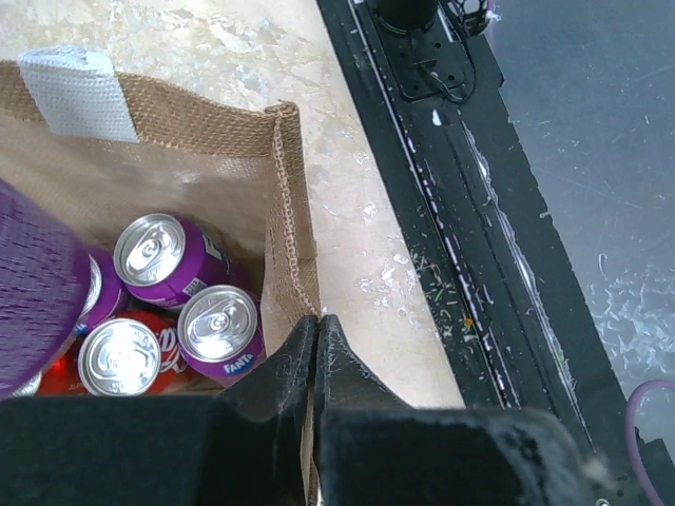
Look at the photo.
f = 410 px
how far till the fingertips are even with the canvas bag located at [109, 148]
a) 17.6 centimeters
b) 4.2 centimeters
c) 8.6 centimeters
c)
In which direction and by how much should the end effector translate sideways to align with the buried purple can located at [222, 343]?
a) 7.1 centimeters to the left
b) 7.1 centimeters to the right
a)
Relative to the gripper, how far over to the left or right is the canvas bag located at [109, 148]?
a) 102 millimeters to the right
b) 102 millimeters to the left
b)
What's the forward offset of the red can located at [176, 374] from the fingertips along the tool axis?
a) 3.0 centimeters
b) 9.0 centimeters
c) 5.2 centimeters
c)
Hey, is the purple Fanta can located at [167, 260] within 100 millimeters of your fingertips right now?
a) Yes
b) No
b)
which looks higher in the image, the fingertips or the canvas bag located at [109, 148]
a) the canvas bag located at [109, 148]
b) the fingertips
a)
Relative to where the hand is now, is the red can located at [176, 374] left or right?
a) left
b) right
a)
